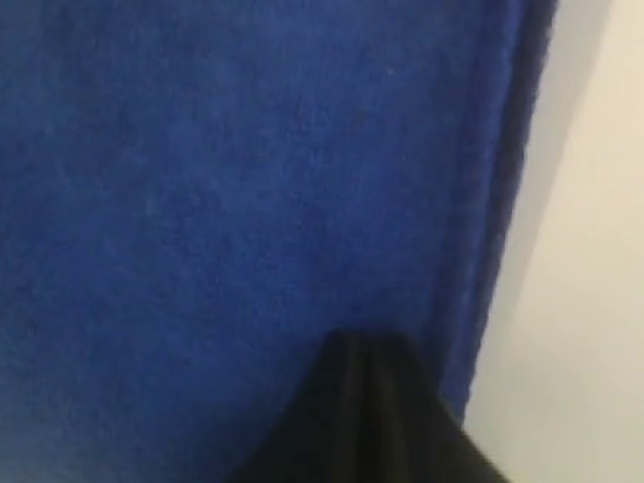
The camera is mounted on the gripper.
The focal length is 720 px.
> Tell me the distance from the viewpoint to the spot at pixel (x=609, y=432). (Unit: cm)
12.0 cm
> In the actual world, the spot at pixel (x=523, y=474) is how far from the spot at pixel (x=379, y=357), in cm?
3.8 cm
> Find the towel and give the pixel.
(x=192, y=144)
